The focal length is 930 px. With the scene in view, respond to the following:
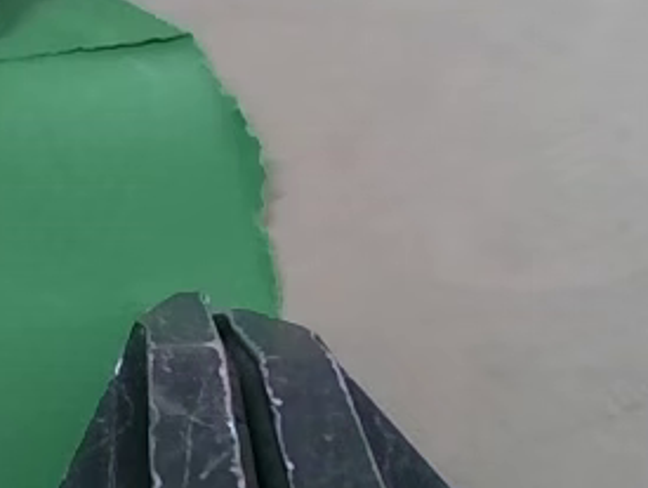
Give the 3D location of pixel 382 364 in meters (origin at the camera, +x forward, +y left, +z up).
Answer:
(0.106, -0.006, -0.013)

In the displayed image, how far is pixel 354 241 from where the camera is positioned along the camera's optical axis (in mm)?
115

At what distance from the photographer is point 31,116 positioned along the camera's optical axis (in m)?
0.118

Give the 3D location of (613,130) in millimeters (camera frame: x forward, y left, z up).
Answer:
(132, -38, 15)

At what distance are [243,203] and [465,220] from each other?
0.091ft

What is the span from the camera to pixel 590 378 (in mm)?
110

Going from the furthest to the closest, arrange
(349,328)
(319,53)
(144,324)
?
(319,53)
(349,328)
(144,324)

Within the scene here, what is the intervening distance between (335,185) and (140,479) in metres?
0.061

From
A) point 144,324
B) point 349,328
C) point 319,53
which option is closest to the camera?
point 144,324

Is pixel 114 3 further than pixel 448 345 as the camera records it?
Yes

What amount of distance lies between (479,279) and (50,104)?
6.0 centimetres

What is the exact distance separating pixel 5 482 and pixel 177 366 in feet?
0.097

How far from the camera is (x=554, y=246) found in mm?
120

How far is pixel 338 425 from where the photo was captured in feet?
0.244

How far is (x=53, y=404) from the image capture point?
0.317 feet

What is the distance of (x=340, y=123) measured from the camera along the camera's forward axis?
0.125 meters

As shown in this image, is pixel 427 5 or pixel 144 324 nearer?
pixel 144 324

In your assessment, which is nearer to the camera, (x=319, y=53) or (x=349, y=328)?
(x=349, y=328)

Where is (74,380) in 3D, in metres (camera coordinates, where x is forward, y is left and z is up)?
(0.099, 0.027, -0.015)

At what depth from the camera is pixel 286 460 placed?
0.226ft

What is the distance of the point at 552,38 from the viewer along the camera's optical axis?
0.140 meters

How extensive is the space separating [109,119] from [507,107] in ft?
0.178

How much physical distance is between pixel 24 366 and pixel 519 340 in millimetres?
56
